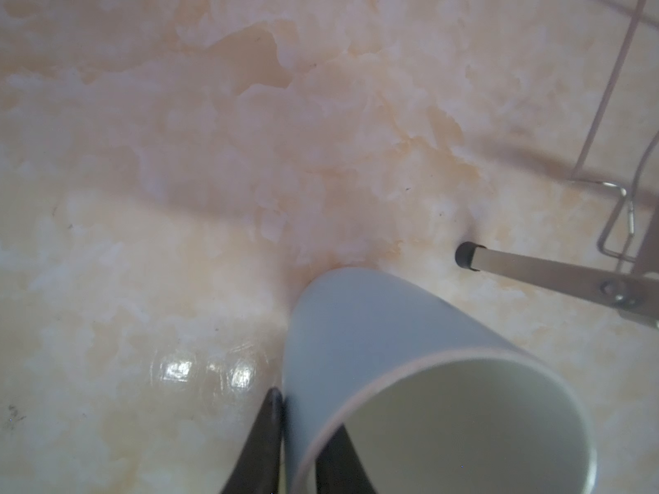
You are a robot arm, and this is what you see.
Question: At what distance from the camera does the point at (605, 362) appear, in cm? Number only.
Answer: 23.3

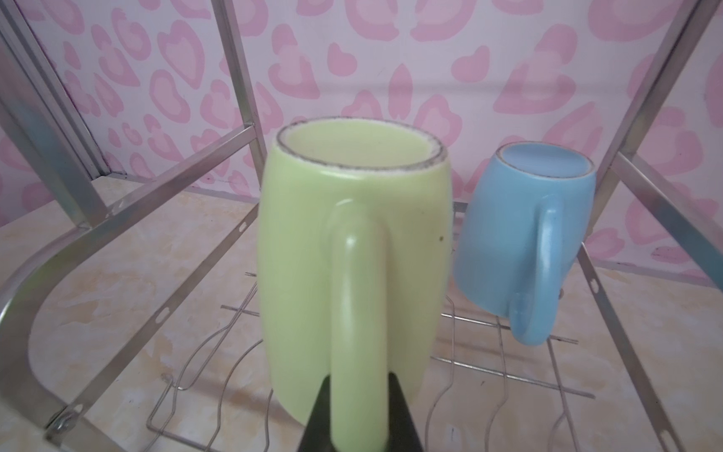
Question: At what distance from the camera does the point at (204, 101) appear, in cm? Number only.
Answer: 41.6

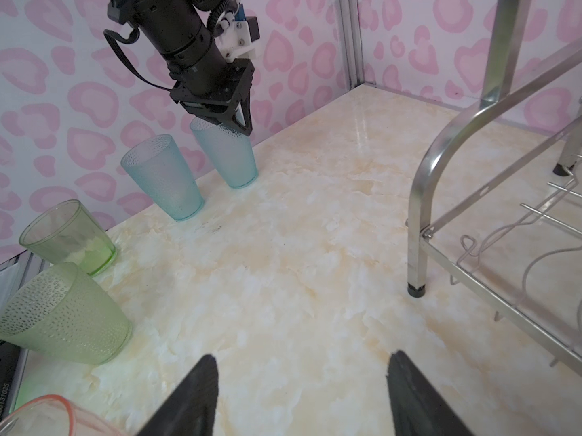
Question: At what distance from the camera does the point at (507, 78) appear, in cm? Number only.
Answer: 16.7

